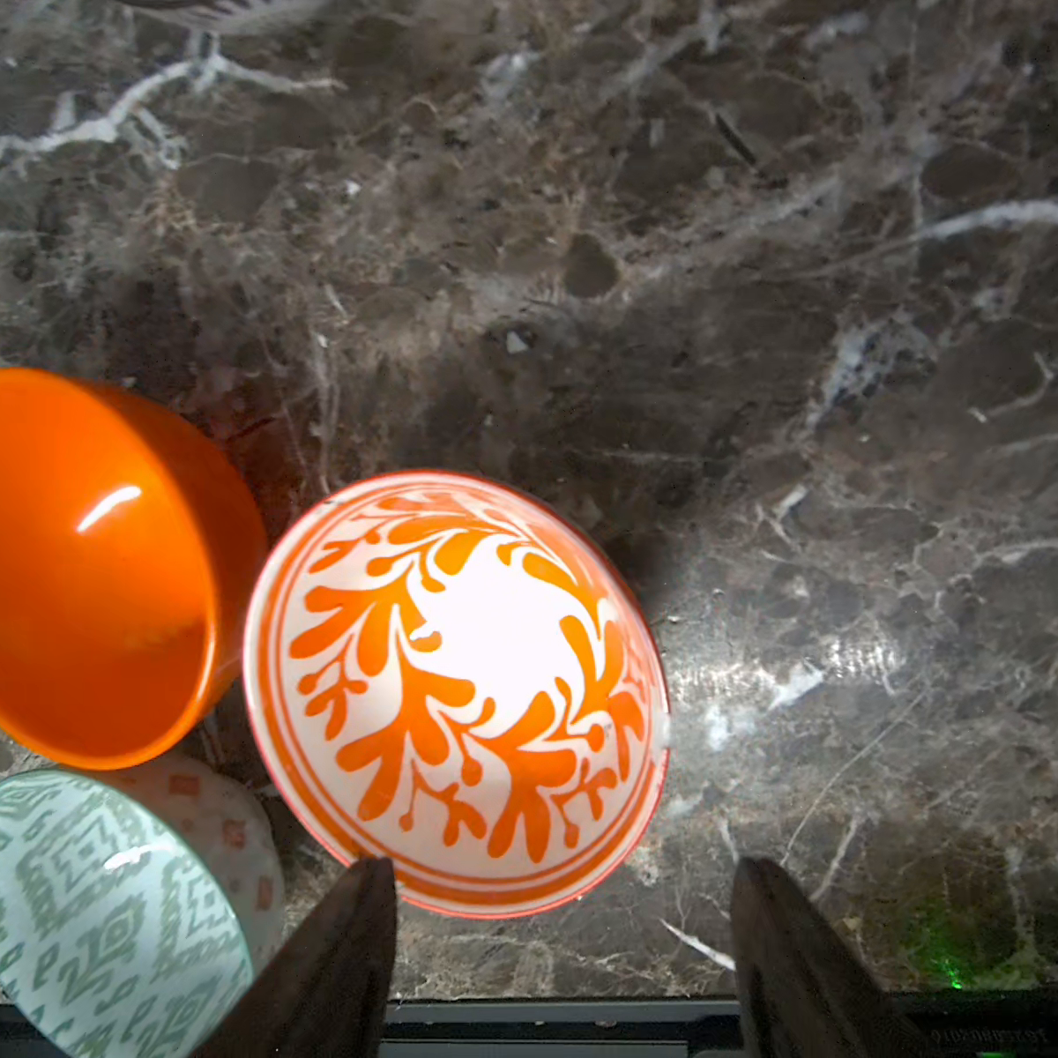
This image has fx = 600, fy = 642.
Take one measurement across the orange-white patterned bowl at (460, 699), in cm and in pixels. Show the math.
Real size ≈ 11.5 cm
Opposite edges: (291, 528), (623, 860)
Size in pixels = √((623 - 291)² + (860 - 528)²) = 470 px
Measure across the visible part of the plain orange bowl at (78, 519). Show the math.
Real size ≈ 11.3 cm
Opposite edges: (29, 748), (109, 387)
Size in pixels = √((109 - 29)² + (748 - 387)²) = 370 px
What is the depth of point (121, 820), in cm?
24.7
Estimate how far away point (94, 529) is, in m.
0.21
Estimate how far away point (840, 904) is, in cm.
20.3
